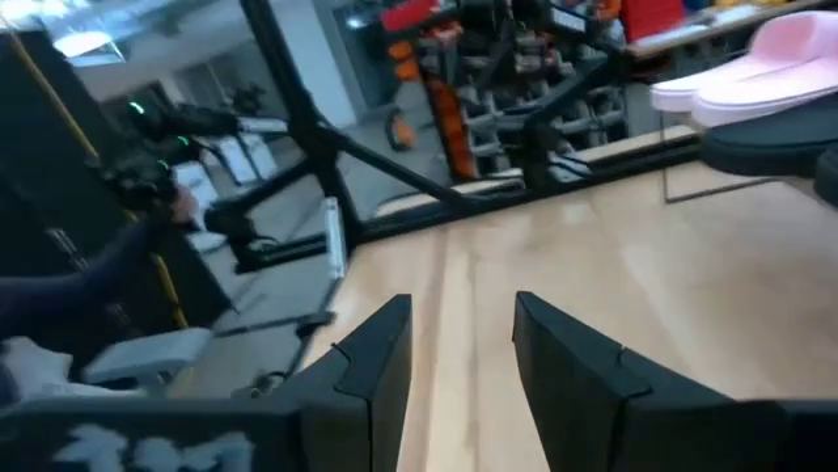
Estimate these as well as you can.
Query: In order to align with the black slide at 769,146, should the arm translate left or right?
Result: Right.
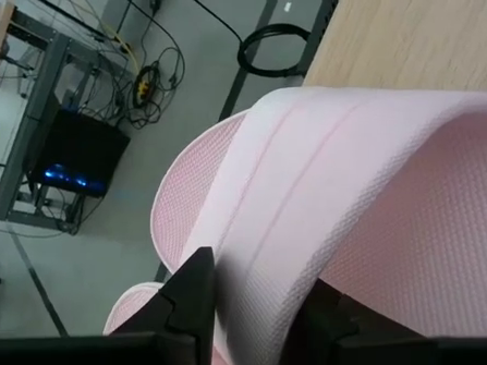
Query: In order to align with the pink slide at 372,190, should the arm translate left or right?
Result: Right.
